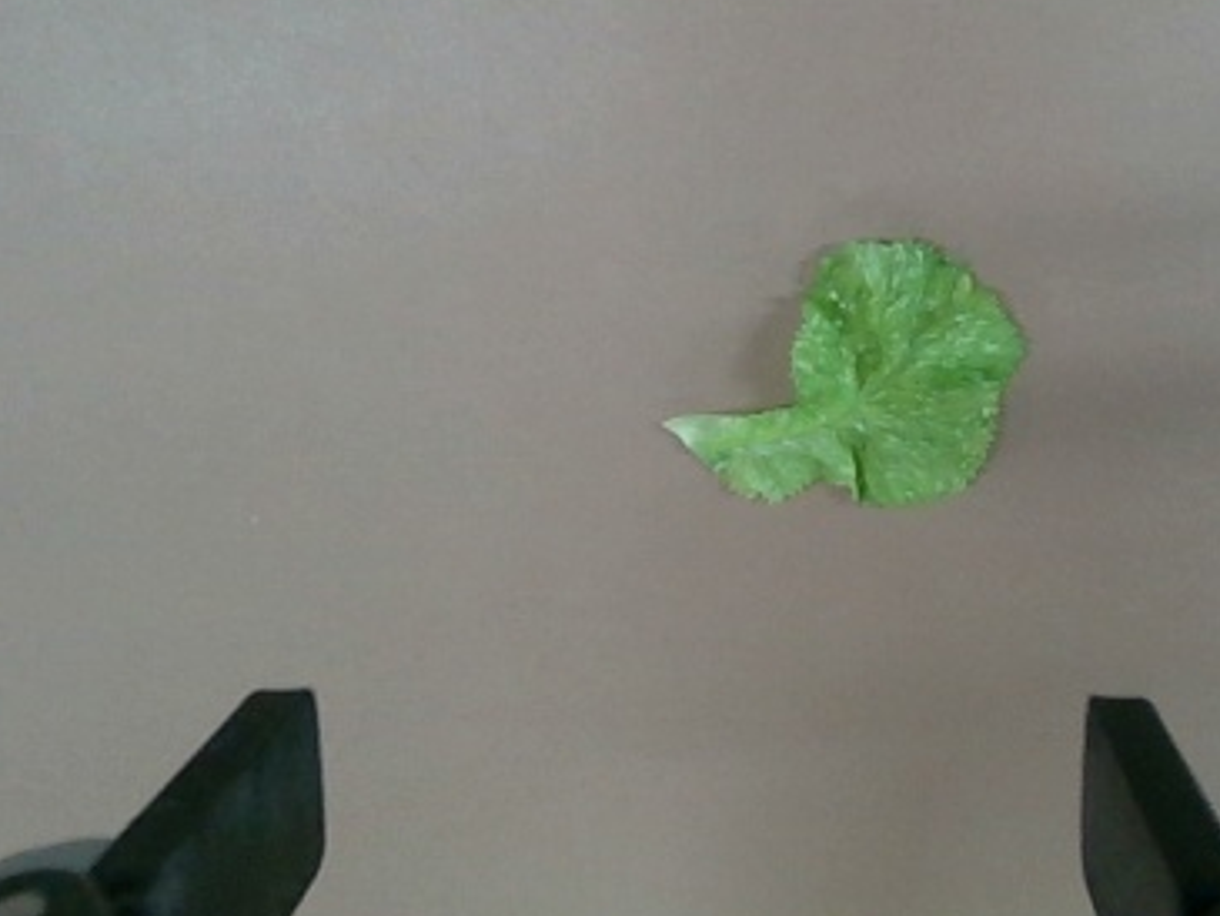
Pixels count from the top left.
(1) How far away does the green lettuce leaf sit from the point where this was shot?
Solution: ~62.0 centimeters
